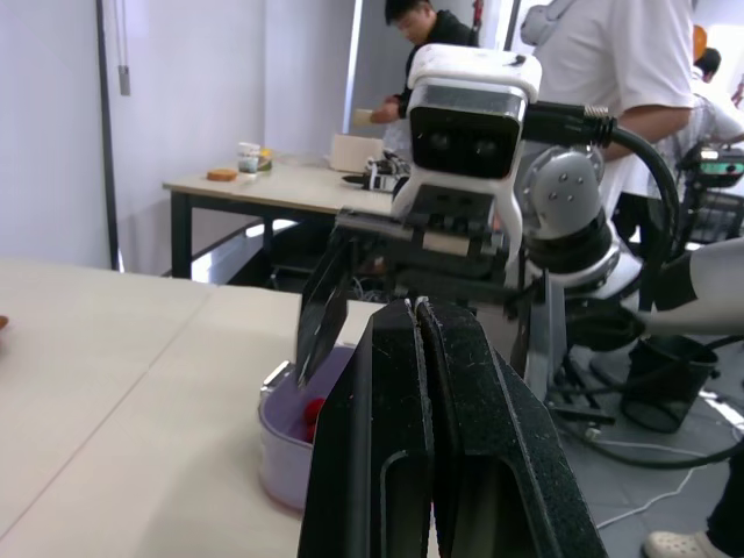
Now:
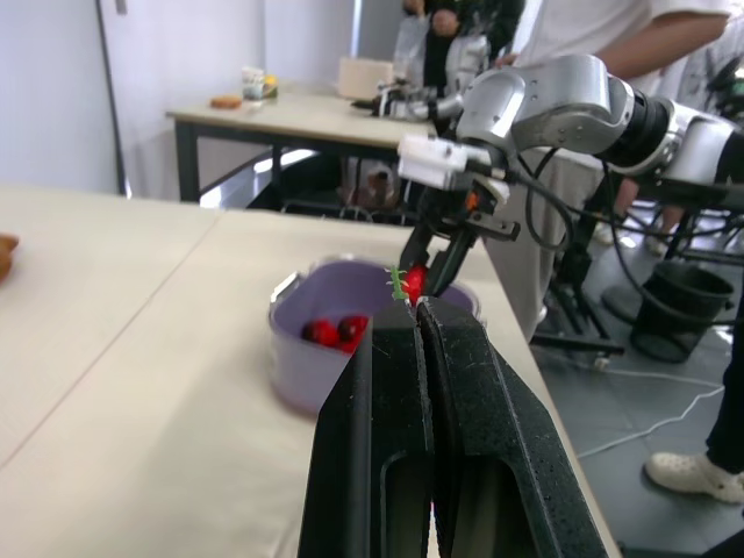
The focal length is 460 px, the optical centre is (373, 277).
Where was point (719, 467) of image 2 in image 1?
[719, 550]
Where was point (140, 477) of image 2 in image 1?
out of view
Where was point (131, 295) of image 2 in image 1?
[119, 379]
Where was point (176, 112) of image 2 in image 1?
[172, 183]
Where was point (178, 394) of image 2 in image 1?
[162, 490]
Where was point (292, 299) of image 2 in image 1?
[282, 389]
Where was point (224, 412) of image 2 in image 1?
[210, 510]
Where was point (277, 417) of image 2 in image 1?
[264, 516]
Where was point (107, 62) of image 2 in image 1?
[109, 138]
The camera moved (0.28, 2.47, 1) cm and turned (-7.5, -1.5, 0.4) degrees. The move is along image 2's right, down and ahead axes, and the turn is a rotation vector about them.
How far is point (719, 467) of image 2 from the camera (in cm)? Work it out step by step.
Same point in image 1: (719, 550)
Lens distortion: small
With the camera's turn undone = (719, 550) rotated by (7.5, 1.5, -0.4) degrees = (716, 476)
Disparity in y = 476 - 467 = 9 px, too small to triangulate
Estimated depth ≈ 112.5 cm
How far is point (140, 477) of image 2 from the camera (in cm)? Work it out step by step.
Same point in image 1: out of view, so can't triangulate
Estimated depth ≈ 28.7 cm
